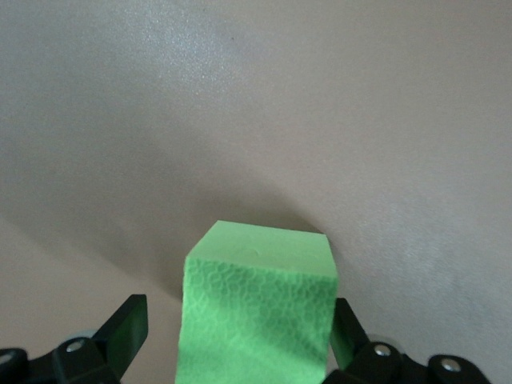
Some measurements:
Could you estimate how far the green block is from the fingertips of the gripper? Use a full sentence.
The green block is located 60 millimetres from the end effector's fingertips.

